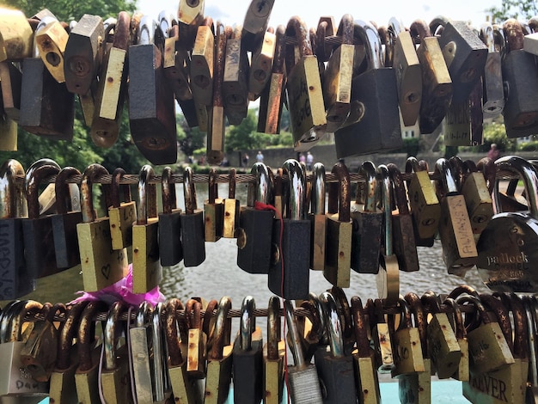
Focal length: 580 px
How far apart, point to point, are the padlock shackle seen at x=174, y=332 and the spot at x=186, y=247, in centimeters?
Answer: 5.1
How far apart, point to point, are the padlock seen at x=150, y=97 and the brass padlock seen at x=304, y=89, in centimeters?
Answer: 7.9
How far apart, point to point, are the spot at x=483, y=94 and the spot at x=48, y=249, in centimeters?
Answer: 25.5
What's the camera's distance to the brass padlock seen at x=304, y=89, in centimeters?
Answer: 30.4
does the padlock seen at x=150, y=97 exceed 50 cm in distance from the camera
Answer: no
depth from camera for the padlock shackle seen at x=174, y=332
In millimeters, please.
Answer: 329
